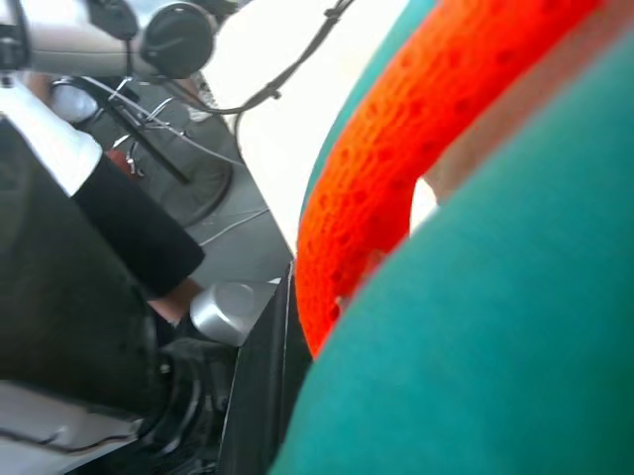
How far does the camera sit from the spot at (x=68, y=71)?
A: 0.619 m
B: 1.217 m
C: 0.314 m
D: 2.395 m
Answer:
C
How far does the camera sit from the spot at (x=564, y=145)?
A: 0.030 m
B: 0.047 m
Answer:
B
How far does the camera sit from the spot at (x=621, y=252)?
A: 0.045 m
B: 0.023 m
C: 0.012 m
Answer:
A
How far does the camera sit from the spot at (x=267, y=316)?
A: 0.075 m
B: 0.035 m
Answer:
A
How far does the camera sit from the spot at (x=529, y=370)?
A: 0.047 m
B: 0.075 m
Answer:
A
